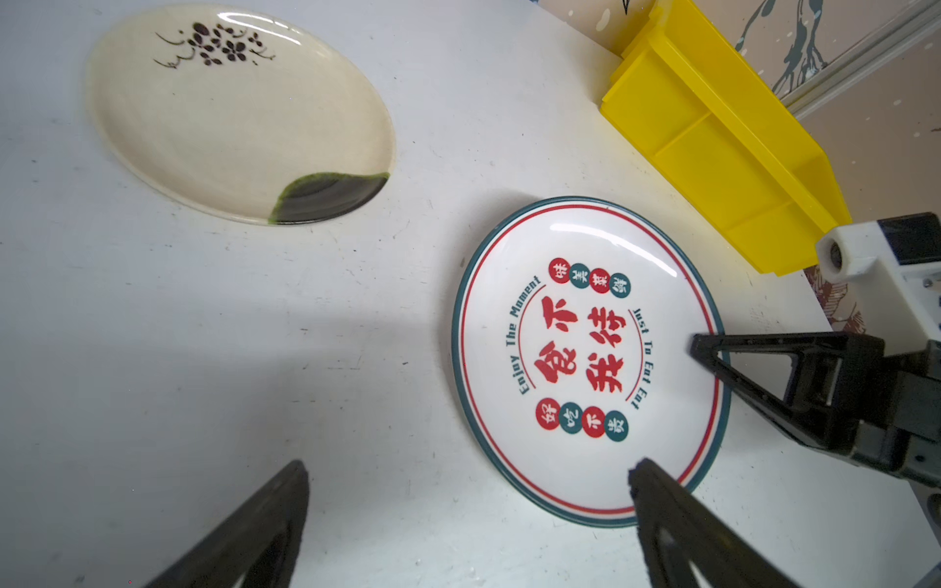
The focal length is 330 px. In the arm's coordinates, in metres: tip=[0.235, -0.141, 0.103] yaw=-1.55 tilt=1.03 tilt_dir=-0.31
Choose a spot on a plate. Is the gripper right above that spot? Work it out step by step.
Plate: pixel (583, 307)
Where the gripper would land: (382, 473)
Offset right in the picture ≈ 0.128 m
Offset up in the picture ≈ 0.100 m
Picture right, in the arm's axes = (cos(yaw), sin(yaw)) = (cos(-1.55), sin(-1.55)) = (0.021, -1.000)
Picture up, in the arm's axes = (-sin(yaw), cos(yaw)) = (1.000, 0.021)
Move = offset right × picture right + offset up × picture up = 0.128 × (0.021, -1.000) + 0.100 × (1.000, 0.021) = (0.103, -0.126) m
Target = tip + move = (0.235, -0.141) + (0.103, -0.126) = (0.338, -0.267) m
Distance to move = √(0.103² + (-0.126)²) = 0.163 m
Lined up (within 0.02 m)? 0.163 ≥ 0.02, so no
